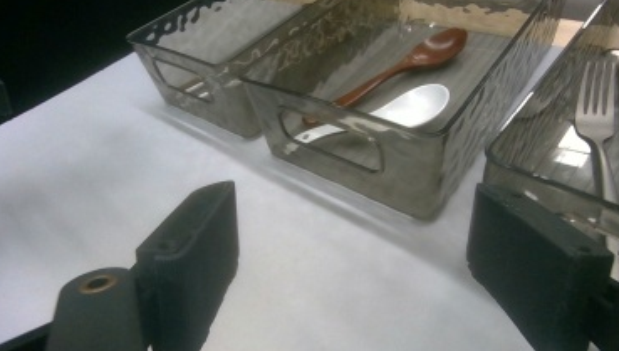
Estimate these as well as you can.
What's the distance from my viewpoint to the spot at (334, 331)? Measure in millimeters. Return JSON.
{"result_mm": 200}
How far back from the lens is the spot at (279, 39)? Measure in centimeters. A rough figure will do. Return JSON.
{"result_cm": 30}
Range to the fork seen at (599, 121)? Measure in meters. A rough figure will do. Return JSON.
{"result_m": 0.26}
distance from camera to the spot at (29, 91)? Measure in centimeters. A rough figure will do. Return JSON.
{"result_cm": 51}
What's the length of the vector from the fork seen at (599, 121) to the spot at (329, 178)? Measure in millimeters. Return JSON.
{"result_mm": 202}
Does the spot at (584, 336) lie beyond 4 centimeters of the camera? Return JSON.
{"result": true}
